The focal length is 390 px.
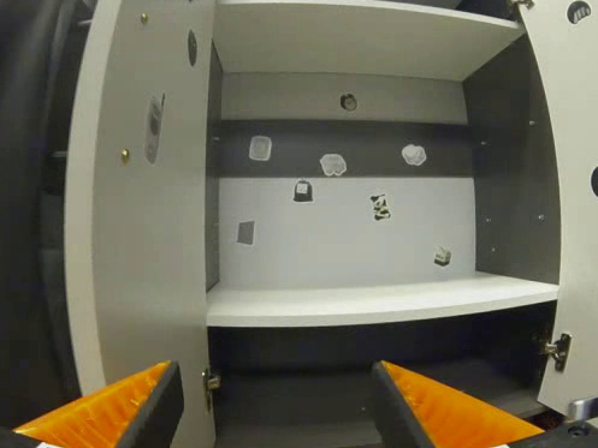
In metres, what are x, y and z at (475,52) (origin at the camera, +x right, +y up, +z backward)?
(0.313, 0.331, -0.554)

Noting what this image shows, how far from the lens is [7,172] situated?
1.874 feet

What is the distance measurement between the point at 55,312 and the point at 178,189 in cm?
60.5

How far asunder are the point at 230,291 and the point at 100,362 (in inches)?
17.63

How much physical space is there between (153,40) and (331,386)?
0.58 meters

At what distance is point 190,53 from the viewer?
30.7 centimetres

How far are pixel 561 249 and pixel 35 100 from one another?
0.99 meters

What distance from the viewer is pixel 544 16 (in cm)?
38.7

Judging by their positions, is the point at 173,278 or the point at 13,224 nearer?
the point at 173,278

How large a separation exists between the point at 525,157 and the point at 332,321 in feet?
1.32

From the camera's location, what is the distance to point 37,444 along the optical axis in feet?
0.21

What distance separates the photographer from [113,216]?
17.1cm

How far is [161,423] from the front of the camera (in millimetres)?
113

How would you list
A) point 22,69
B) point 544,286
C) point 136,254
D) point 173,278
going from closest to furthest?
point 136,254, point 173,278, point 544,286, point 22,69

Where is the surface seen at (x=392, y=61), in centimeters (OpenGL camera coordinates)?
(17.4, 33.0, -62.5)

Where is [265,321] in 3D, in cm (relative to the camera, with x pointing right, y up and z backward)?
(-3.7, -12.4, -41.8)

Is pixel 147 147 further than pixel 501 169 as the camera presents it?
No

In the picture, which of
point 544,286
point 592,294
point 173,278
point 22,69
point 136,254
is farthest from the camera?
point 22,69

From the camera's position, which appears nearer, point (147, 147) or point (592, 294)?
point (147, 147)

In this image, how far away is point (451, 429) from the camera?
0.307 feet

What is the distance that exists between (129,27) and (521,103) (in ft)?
1.84

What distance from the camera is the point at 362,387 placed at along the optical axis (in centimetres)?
55.8

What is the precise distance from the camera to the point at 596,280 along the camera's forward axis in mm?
353
